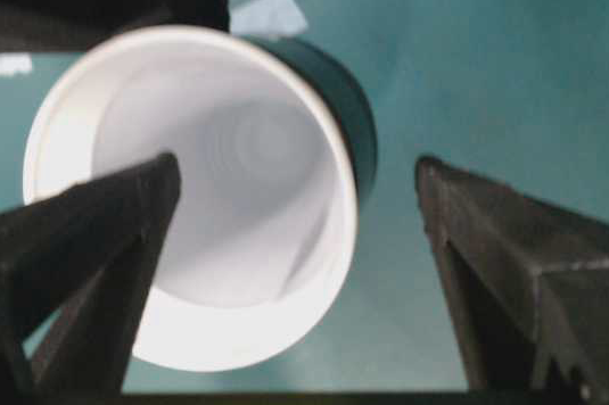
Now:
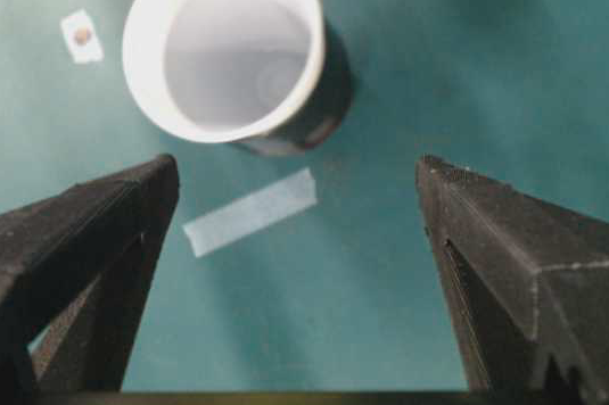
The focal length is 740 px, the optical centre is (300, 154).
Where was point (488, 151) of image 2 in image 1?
hidden
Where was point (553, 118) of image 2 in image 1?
out of view
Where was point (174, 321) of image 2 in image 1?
[161, 391]
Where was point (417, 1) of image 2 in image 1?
[449, 14]
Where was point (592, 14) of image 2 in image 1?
out of view
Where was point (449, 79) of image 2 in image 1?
[488, 121]
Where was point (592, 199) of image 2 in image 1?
out of view
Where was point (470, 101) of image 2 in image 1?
[515, 152]
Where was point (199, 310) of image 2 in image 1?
[189, 380]
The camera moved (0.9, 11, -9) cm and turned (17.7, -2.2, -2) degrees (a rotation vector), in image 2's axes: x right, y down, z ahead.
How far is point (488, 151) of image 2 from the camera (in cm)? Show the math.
Match in image 1: hidden, so can't triangulate
Depth by eye ≈ 34.3 cm
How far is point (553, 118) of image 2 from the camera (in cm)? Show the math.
Match in image 1: out of view, so can't triangulate
Depth by eye ≈ 33.9 cm
